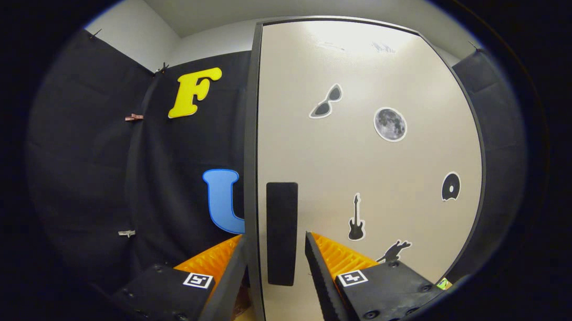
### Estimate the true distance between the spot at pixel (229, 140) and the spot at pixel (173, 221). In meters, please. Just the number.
0.491

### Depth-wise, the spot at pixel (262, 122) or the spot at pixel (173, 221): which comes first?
spot at pixel (262, 122)

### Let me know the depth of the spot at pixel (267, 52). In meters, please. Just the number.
0.221

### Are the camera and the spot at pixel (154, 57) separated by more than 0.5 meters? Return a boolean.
True

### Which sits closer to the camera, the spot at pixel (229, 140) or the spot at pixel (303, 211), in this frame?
spot at pixel (303, 211)

